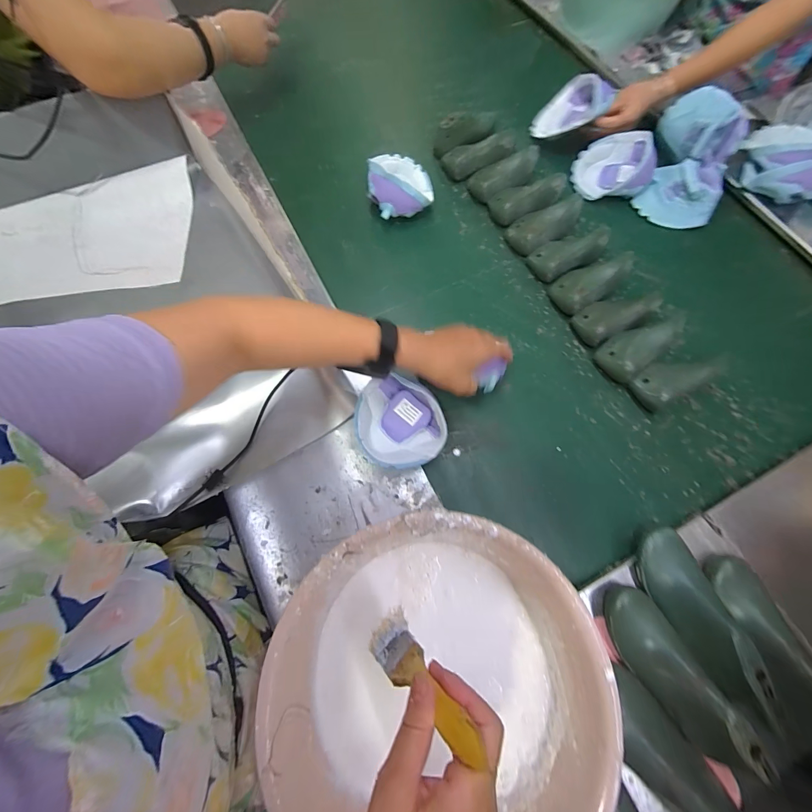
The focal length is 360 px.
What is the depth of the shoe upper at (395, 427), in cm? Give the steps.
Edge pixels: (397, 373), (397, 469)
Actual size ≈ 13.3 cm
Size in the image = 469 − 373 = 96 px
Depth = focal length × actual size / size in the image = 360 × 13.3 / 96 = 49.9 cm
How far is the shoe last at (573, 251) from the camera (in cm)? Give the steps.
Edge pixels: (530, 271), (609, 231)
Actual size ≈ 15.5 cm
Size in the image = √((609 − 530)² + (271 − 231)²) = 89 px
Depth = focal length × actual size / size in the image = 360 × 15.5 / 89 = 62.7 cm
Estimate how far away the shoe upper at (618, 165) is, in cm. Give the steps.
Edge pixels: (571, 165), (656, 165)
Actual size ≈ 16.2 cm
Size in the image = 656 − 571 = 85 px
Depth = focal length × actual size / size in the image = 360 × 16.2 / 85 = 68.6 cm
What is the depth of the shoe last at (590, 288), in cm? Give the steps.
Edge pixels: (551, 301), (633, 257)
Actual size ≈ 15.8 cm
Size in the image = √((633 − 551)² + (301 − 257)²) = 93 px
Depth = focal length × actual size / size in the image = 360 × 15.8 / 93 = 61.2 cm
